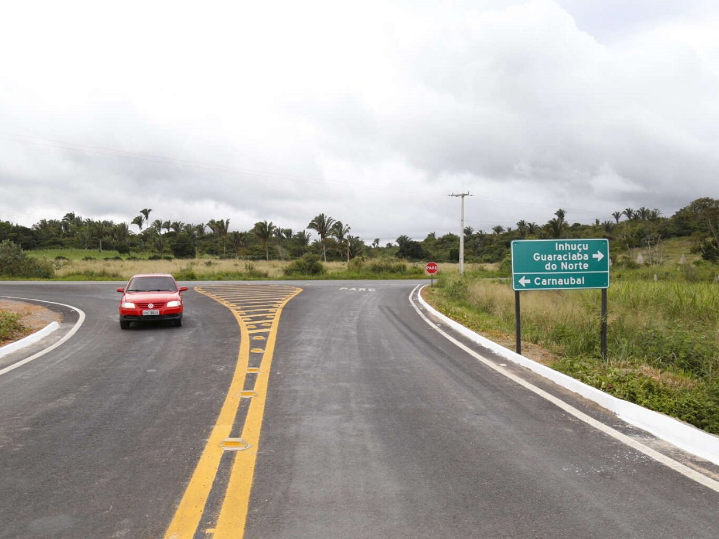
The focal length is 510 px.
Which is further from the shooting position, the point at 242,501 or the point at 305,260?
the point at 305,260

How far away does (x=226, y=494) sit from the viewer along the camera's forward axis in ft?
12.2

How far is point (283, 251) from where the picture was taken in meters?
76.9

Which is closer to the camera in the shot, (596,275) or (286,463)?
(286,463)

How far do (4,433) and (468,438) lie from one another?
4534mm

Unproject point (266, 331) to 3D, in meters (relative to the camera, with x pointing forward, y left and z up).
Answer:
(12.08, 2.20, -1.48)

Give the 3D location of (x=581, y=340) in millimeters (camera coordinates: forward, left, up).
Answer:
(9377, -4078, -1312)

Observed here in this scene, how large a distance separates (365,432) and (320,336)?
6553mm

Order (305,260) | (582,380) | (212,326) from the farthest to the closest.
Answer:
(305,260), (212,326), (582,380)

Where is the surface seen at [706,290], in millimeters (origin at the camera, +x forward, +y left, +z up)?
(15422, -10517, -633)

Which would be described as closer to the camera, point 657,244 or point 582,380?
point 582,380

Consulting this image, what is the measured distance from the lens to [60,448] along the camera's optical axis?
4.62 m

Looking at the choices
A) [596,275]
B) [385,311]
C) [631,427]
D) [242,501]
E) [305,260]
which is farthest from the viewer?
[305,260]

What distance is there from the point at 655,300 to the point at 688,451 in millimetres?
11331

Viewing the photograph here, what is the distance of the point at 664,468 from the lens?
4.27m

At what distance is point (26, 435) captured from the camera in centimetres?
497

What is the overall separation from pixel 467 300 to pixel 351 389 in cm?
1586

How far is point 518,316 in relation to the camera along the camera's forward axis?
30.6 ft

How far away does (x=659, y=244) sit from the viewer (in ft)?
221

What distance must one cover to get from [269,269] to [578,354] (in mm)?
40744

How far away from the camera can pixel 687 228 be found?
7401cm

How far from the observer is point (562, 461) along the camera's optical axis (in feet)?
14.4

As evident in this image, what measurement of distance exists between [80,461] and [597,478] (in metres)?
4.26
